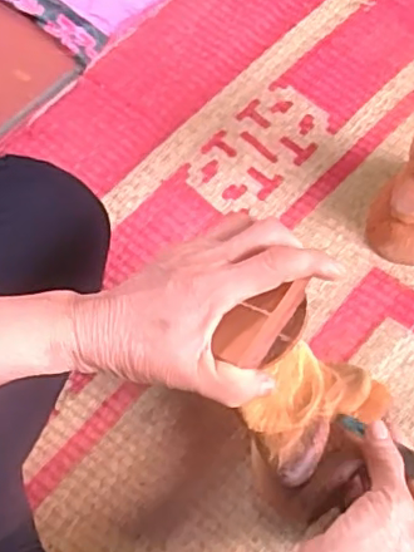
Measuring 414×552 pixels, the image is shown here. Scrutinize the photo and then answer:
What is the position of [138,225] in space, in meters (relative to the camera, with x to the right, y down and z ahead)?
(-0.060, -0.045, 0.635)

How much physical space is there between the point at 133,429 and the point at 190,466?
0.054m

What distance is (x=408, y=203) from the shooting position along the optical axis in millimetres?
557

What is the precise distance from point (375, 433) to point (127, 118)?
1.272 ft

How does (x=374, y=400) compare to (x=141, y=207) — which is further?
(x=141, y=207)

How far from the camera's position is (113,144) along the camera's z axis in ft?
2.213

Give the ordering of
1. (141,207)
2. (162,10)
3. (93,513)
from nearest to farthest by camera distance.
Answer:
(93,513) < (141,207) < (162,10)

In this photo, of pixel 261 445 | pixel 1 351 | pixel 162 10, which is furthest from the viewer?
pixel 162 10

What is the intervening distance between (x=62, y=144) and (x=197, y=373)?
1.195ft

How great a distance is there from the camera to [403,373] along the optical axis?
0.550m

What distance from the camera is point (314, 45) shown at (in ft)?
2.272

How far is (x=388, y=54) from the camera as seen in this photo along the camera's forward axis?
679mm

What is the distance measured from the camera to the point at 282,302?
399mm

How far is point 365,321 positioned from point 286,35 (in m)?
0.308

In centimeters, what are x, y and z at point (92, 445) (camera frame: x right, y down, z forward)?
(-9.0, 13.4, 55.4)

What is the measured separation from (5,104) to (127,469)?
0.384 m

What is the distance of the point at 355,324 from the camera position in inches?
22.57

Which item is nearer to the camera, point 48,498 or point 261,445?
point 261,445

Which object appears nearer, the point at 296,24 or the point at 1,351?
the point at 1,351

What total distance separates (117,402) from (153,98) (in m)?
0.300

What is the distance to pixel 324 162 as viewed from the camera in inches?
25.31

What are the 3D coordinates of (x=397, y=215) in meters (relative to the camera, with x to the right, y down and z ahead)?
(0.154, -0.049, 0.563)

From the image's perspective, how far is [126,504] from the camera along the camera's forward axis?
529mm
